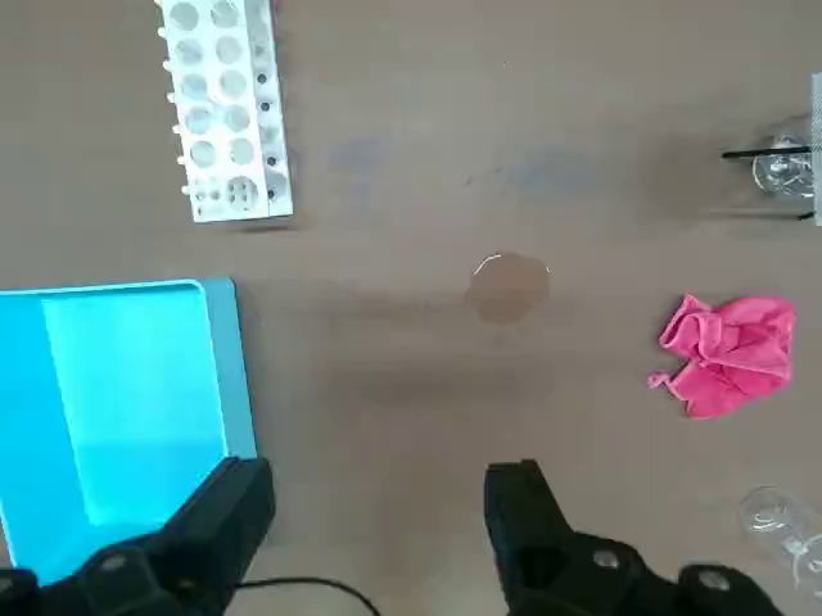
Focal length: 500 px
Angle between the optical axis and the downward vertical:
11 deg
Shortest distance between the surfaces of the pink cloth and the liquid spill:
5.5 inches
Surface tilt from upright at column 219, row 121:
84 deg
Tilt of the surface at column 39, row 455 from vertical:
3 deg
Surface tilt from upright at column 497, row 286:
90 deg
